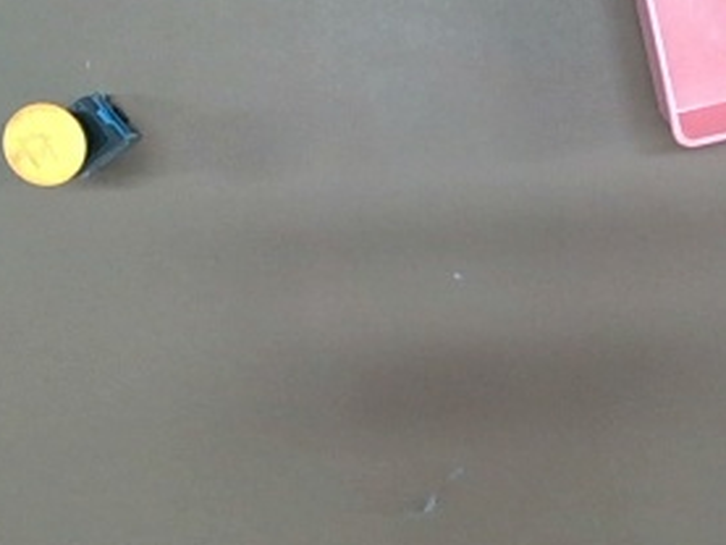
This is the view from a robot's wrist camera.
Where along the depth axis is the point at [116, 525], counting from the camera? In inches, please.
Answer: About 23.9 inches
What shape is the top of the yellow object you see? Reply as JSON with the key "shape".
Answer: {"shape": "circle"}
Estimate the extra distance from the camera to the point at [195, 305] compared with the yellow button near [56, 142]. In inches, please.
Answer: About 3.6 inches
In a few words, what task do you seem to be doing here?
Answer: Possibly putting an object in a container
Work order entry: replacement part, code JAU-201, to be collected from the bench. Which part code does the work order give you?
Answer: The work order gives the part code JAU-201.
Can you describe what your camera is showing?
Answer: A mostly empty grey-brown surface with a round yellow object attached to a dark part on the left and the corner of a pink container at the upper right.
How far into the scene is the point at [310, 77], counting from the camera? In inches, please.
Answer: About 21.3 inches
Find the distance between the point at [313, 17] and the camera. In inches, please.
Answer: About 21.0 inches
